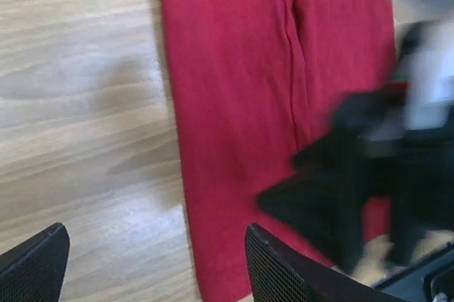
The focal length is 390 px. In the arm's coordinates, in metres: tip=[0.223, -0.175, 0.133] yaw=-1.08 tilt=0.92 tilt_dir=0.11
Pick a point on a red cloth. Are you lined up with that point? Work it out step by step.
Red cloth: pixel (274, 31)
Spot straight below the gripper: (81, 204)
Offset right in the image ≈ 0.155 m
Offset up in the image ≈ 0.133 m
Image right, in the arm's axes = (cos(yaw), sin(yaw)) = (cos(-1.08), sin(-1.08)) = (0.471, -0.882)
Image up, in the arm's axes = (-sin(yaw), cos(yaw)) = (0.882, 0.471)
Move = offset right × image right + offset up × image up = 0.155 × (0.471, -0.882) + 0.133 × (0.882, 0.471) = (0.190, -0.074) m
Goal = tip + move = (0.223, -0.175) + (0.190, -0.074) = (0.413, -0.249) m
Length of the move = √(0.190² + (-0.074)²) = 0.204 m
Lined up (within 0.02 m)? 0.204 ≥ 0.02, so no
